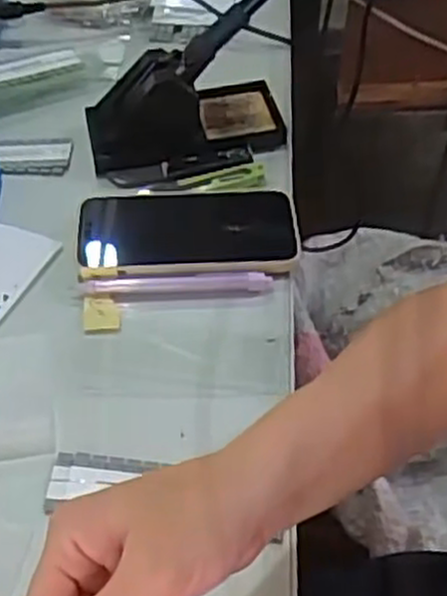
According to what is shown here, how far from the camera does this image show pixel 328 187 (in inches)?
61.23

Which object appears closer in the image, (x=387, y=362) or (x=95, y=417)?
(x=387, y=362)

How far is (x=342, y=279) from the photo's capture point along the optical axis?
111.9 centimetres

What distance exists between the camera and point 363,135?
1453mm

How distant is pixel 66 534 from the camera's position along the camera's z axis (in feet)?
1.000

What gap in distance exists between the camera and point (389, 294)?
1053 millimetres

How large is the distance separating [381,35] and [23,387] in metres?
0.951

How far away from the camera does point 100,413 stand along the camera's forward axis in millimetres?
496

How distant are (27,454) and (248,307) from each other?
0.607 feet

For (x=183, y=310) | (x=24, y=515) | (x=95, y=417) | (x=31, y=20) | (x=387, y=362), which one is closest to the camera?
(x=387, y=362)

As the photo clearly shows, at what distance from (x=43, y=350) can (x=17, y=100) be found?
28.5cm

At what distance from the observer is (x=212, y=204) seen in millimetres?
621

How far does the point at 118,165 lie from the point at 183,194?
0.238ft

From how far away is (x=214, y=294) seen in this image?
564 mm

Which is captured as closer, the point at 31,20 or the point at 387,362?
the point at 387,362

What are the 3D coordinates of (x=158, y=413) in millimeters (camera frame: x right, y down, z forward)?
(-41, 74, 500)

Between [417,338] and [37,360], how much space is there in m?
0.249

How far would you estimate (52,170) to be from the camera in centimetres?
66.1

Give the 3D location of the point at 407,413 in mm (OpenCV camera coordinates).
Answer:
(89, 57, 394)

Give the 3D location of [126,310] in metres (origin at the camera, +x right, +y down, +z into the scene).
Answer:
(-0.068, 0.009, 0.554)

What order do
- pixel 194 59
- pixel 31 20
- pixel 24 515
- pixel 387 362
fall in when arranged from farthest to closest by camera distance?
pixel 31 20
pixel 194 59
pixel 24 515
pixel 387 362

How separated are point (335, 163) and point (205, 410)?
108.7cm

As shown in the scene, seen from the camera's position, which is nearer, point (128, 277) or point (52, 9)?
point (128, 277)
